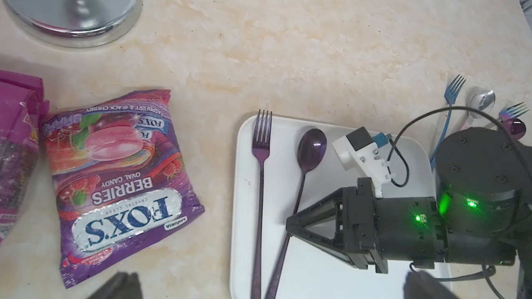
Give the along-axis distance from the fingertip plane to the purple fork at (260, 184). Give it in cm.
20.4

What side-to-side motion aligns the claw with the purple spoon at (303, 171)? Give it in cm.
right 5.4

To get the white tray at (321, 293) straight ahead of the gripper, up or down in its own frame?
down

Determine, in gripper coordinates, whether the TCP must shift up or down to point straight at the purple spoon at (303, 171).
down

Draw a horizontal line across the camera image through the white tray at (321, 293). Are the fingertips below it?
no

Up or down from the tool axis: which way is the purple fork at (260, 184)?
down

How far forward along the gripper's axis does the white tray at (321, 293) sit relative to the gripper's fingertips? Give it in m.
0.141

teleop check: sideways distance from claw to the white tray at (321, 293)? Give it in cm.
right 6.8

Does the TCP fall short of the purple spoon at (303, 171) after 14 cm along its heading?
yes

